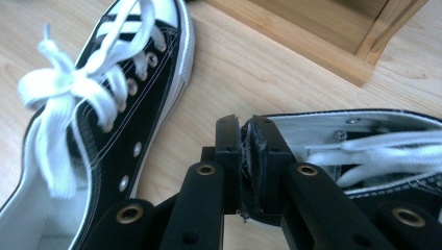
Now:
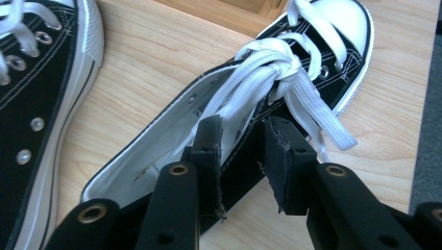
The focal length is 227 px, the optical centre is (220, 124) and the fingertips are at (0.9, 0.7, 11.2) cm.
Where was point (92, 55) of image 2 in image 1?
[185, 77]
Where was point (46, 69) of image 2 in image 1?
[150, 92]
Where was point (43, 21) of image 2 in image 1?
[152, 41]
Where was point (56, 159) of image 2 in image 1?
[140, 181]
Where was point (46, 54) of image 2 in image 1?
[152, 77]
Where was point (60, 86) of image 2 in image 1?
[158, 109]
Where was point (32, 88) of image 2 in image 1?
[139, 112]
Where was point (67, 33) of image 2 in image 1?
[169, 55]
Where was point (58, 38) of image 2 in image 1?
[162, 59]
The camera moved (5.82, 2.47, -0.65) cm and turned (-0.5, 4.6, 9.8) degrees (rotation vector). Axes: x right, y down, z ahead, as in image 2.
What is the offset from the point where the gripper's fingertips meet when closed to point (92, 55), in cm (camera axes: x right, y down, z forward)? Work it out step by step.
Match in image 1: (185, 77)
Lens distortion: small
Without the rotation = (185, 77) rotated by (0.5, -4.6, -9.8) degrees = (158, 82)
Disparity in x = 158 - 92 = 66 px
Pixels from centre = 158 - 220 = -62 px
Depth = (focal length × move right - pixels from centre × move ahead) / disparity = (227 × 5.82 - (-62) × (-0.65)) / 66 = (1321.14 - 40.3) / 66 = 1280.84 / 66 = 19.4 cm
Right of the camera ≈ -11.1 cm
Down from the camera ≈ -6.0 cm
From the fingertips = (right, down, depth) - fingertips = (-11.1, -6.0, 19.4) - (0.9, 0.7, 11.2) = (-12.0, -6.7, 8.2) cm
Would the fingertips close on that exact spot? no
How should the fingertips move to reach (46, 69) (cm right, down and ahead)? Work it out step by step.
Match in image 1: (150, 92)
Lens distortion: small
Without the rotation = (150, 92) rotated by (0.5, -4.6, -9.8) degrees = (125, 103)
Disparity in x = 125 - 46 = 79 px
Pixels from centre = 125 - 220 = -95 px
Depth = (focal length × move right - pixels from centre × move ahead) / disparity = (227 × 5.82 - (-95) × (-0.65)) / 79 = (1321.14 - 61.75) / 79 = 1259.39 / 79 = 15.9 cm
Right of the camera = (x - centre x) × depth / focal length = (46 - 220) × 15.9 / 227 = -12.2 cm
Down from the camera = (y - centre y) × depth / focal length = (69 - 124) × 15.9 / 227 = -3.9 cm
From the fingertips = (right, down, depth) - fingertips = (-12.2, -3.9, 15.9) - (0.9, 0.7, 11.2) = (-13.1, -4.6, 4.7) cm
Would the fingertips close on that exact spot? no
